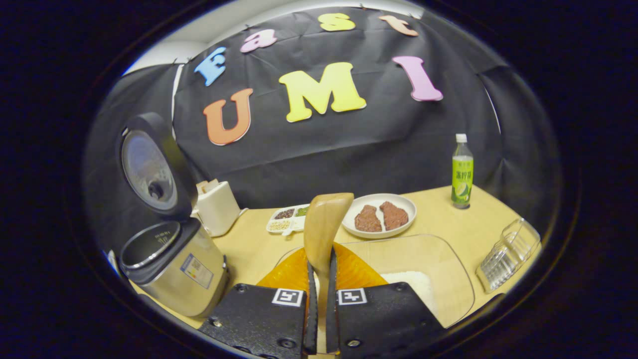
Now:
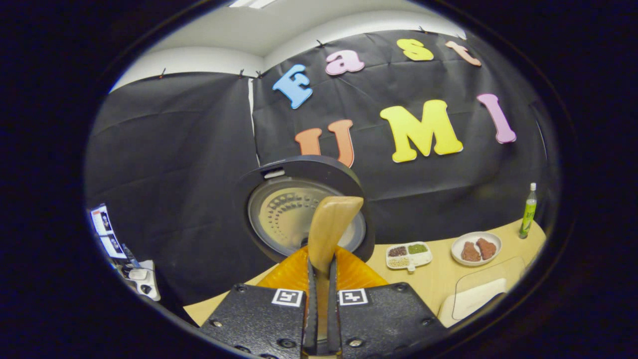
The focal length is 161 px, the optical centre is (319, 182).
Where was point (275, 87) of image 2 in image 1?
[196, 69]
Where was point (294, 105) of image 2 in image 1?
[207, 83]
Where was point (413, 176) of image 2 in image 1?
[311, 135]
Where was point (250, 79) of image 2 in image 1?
[181, 65]
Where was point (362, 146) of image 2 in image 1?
[259, 111]
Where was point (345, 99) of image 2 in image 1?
[250, 71]
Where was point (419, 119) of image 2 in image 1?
[318, 80]
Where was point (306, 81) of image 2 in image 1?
[222, 60]
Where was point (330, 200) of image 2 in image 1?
moved
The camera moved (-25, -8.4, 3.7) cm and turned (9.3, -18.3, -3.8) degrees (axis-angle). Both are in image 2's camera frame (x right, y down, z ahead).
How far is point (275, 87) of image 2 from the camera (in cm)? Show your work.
In image 1: (196, 69)
Lens distortion: too large to triangulate
Depth by eye ≈ 87.8 cm
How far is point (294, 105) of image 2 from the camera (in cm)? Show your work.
In image 1: (207, 83)
Lens distortion: too large to triangulate
Depth by eye ≈ 85.1 cm
